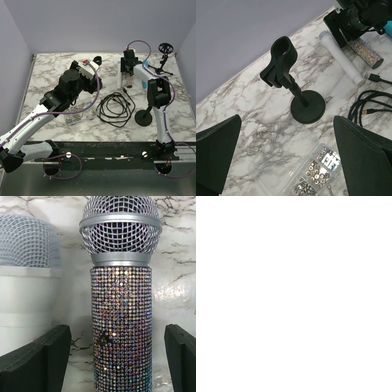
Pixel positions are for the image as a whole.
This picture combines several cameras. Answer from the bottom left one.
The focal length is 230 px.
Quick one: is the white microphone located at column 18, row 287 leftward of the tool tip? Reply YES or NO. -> YES
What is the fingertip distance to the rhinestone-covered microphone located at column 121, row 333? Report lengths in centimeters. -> 2.2 centimeters
